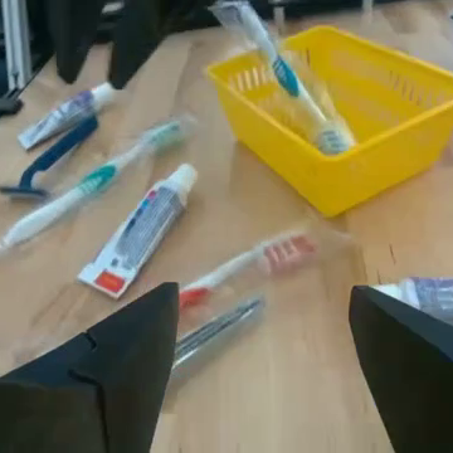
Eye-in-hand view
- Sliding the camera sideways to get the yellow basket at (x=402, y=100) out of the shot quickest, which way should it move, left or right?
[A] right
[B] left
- [B]
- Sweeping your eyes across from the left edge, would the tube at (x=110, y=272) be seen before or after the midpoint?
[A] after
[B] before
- [B]
